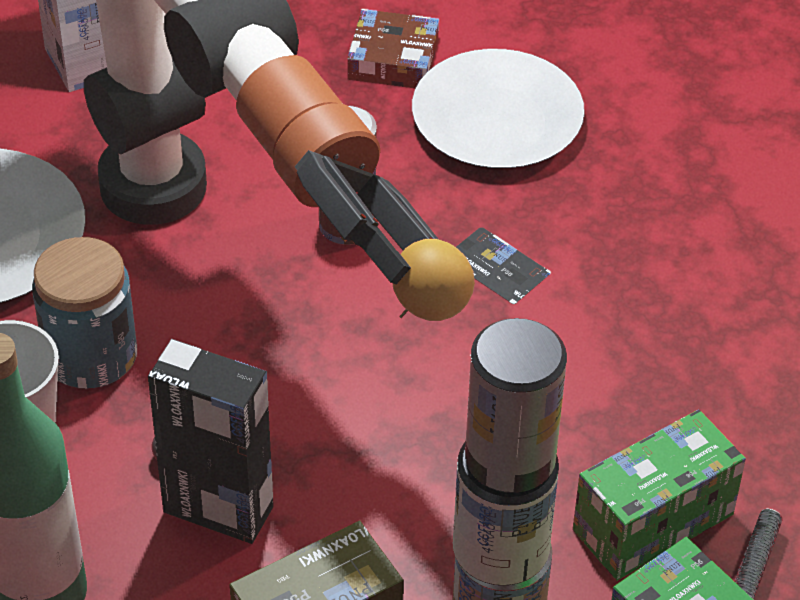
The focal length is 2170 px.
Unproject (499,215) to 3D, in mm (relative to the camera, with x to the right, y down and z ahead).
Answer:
(94, -80, 2047)

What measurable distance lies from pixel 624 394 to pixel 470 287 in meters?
0.337

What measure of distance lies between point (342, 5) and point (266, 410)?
659 mm

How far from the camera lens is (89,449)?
185.6 cm

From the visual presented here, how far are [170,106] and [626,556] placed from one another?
57.8 centimetres

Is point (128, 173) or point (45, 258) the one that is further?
point (128, 173)

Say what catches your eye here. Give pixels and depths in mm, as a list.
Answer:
- plate (498,108): 2139 mm
- card (501,265): 2003 mm

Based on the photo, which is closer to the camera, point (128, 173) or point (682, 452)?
point (682, 452)

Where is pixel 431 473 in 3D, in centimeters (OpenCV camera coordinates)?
(2.7, 14.7, 184.4)

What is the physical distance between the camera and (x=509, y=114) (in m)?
2.133

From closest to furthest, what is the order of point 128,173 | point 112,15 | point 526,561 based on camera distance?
point 526,561, point 112,15, point 128,173

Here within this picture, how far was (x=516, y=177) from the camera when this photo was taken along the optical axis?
2081mm

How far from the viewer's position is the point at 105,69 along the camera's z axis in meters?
1.952

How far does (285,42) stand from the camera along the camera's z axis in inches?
69.96

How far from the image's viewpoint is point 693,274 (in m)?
2.000

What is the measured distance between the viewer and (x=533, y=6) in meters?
2.247

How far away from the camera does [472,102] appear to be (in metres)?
2.144

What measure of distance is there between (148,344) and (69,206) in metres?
0.176
